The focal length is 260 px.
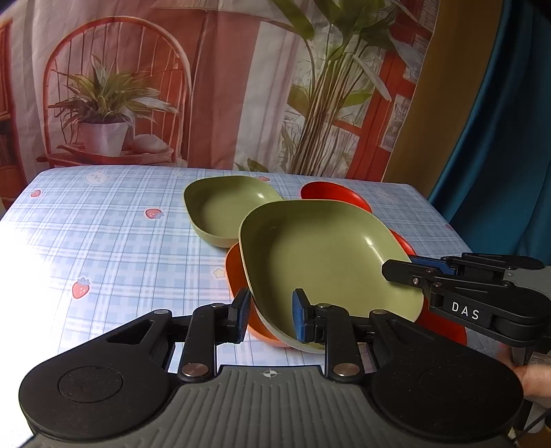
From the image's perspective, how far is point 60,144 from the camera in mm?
480

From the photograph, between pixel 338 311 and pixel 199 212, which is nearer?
pixel 338 311

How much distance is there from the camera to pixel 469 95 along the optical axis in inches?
19.89

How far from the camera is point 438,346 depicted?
61 mm

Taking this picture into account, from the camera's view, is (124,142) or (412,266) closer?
(412,266)

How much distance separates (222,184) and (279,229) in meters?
0.222

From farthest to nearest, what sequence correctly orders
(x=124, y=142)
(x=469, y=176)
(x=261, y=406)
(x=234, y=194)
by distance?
(x=469, y=176) → (x=124, y=142) → (x=234, y=194) → (x=261, y=406)

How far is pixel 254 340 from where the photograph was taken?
0.810 ft

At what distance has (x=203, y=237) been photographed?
322 millimetres

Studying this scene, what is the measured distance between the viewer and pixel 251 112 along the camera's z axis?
0.523 metres

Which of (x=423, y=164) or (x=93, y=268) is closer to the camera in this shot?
(x=93, y=268)

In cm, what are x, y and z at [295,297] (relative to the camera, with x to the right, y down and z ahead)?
(1.4, 3.5, 13.8)

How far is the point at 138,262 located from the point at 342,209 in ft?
0.801

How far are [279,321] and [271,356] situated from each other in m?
0.100

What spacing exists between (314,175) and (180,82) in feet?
1.290

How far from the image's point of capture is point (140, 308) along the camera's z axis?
24.4cm

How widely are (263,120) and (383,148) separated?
1.013ft

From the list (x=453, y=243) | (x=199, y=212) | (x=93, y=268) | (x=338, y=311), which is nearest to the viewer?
(x=338, y=311)

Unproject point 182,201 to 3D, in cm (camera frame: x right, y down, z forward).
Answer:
(-14.1, -5.0, 39.5)

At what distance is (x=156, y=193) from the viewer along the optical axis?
0.399 metres

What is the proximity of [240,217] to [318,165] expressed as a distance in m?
0.319

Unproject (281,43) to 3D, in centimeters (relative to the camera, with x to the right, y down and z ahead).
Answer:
(2.3, -38.1, 41.9)

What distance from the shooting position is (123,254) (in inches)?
11.48
